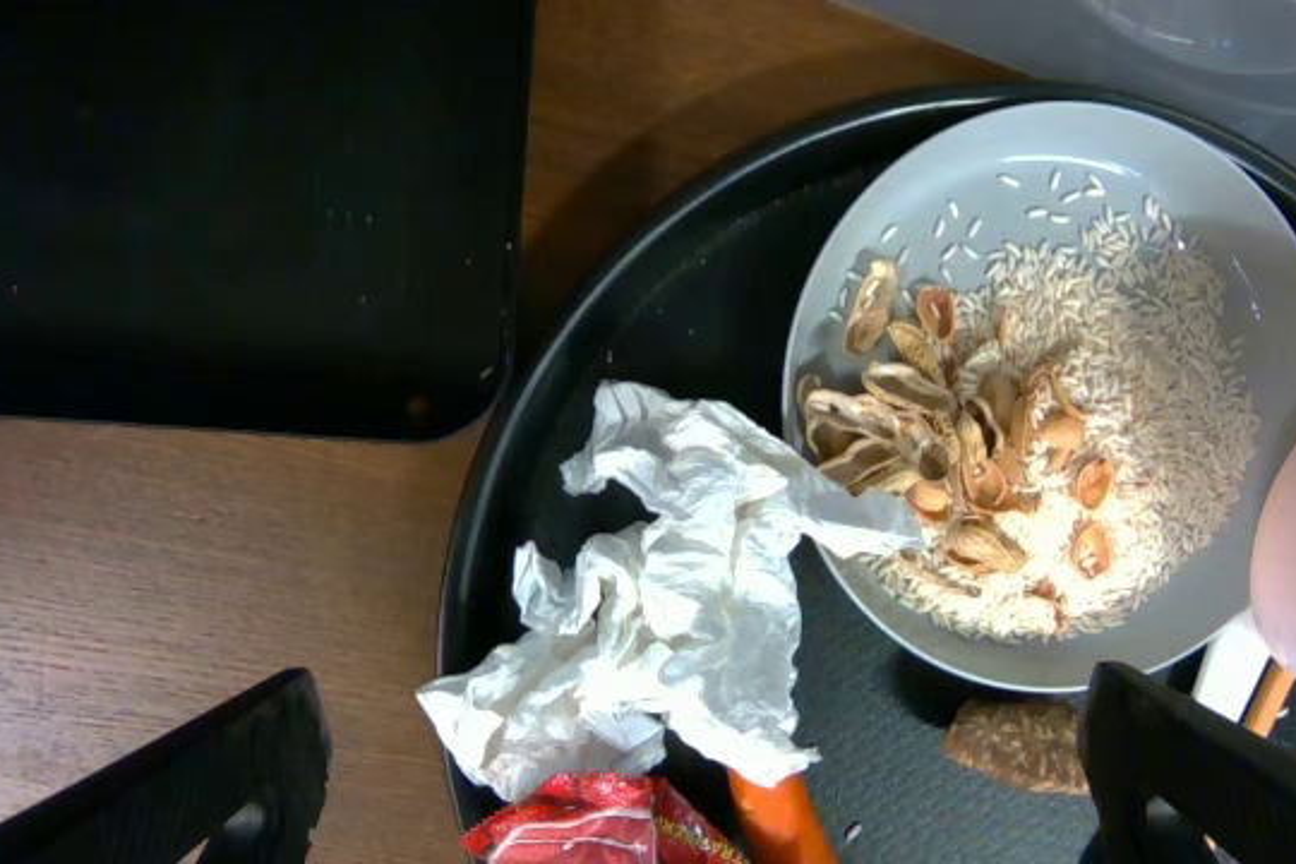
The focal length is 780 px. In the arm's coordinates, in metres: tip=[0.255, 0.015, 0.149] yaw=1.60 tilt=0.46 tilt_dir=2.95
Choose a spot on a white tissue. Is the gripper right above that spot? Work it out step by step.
White tissue: at (656, 644)
Spot straight below the gripper: (659, 552)
Gap right in the picture ~ -0.001 m
Gap up in the picture ~ -0.027 m
Picture right, in the arm's axes = (cos(yaw), sin(yaw)) = (cos(1.60), sin(1.60)) = (-0.029, 1.000)
Picture up, in the arm's axes = (-sin(yaw), cos(yaw)) = (-1.000, -0.029)
Move = gap right * picture right + gap up * picture up = -0.001 * (-0.029, 1.000) + (-0.027) * (-1.000, -0.029) = (0.027, 0.000) m
New position = tip + move = (0.255, 0.015) + (0.027, 0.000) = (0.282, 0.015) m
Distance to move = sqrt(0.027**2 + 0.000**2) = 0.027 m
Lined up (within 0.02 m)? 0.027 >= 0.02, so no
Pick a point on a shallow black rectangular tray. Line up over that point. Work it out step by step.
Shallow black rectangular tray: at (231, 166)
Spot straight below the gripper: (659, 552)
Gap right in the picture ~ -0.131 m
Gap up in the picture ~ 0.112 m
Picture right, in the arm's axes = (cos(yaw), sin(yaw)) = (cos(1.60), sin(1.60)) = (-0.029, 1.000)
Picture up, in the arm's axes = (-sin(yaw), cos(yaw)) = (-1.000, -0.029)
Move = gap right * picture right + gap up * picture up = -0.131 * (-0.029, 1.000) + 0.112 * (-1.000, -0.029) = (-0.108, -0.134) m
New position = tip + move = (0.255, 0.015) + (-0.108, -0.134) = (0.147, -0.119) m
Distance to move = sqrt((-0.108)**2 + (-0.134)**2) = 0.172 m
Lined up before moving (within 0.02 m)? 0.172 >= 0.02, so no
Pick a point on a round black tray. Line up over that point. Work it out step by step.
Round black tray: at (678, 315)
Spot straight below the gripper: (659, 552)
Gap right in the picture ~ 0.007 m
Gap up in the picture ~ 0.070 m
Picture right, in the arm's axes = (cos(yaw), sin(yaw)) = (cos(1.60), sin(1.60)) = (-0.029, 1.000)
Picture up, in the arm's axes = (-sin(yaw), cos(yaw)) = (-1.000, -0.029)
Move = gap right * picture right + gap up * picture up = 0.007 * (-0.029, 1.000) + 0.070 * (-1.000, -0.029) = (-0.070, 0.005) m
New position = tip + move = (0.255, 0.015) + (-0.070, 0.005) = (0.185, 0.020) m
Distance to move = sqrt((-0.070)**2 + 0.005**2) = 0.070 m
Lined up before moving (within 0.02 m)? 0.070 >= 0.02, so no
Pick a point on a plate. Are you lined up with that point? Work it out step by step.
Plate: at (978, 193)
Spot straight below the gripper: (659, 552)
Gap right in the picture ~ 0.105 m
Gap up in the picture ~ 0.112 m
Picture right, in the arm's axes = (cos(yaw), sin(yaw)) = (cos(1.60), sin(1.60)) = (-0.029, 1.000)
Picture up, in the arm's axes = (-sin(yaw), cos(yaw)) = (-1.000, -0.029)
Move = gap right * picture right + gap up * picture up = 0.105 * (-0.029, 1.000) + 0.112 * (-1.000, -0.029) = (-0.115, 0.102) m
New position = tip + move = (0.255, 0.015) + (-0.115, 0.102) = (0.140, 0.117) m
Distance to move = sqrt((-0.115)**2 + 0.102**2) = 0.154 m
Lined up (within 0.02 m)? 0.154 >= 0.02, so no
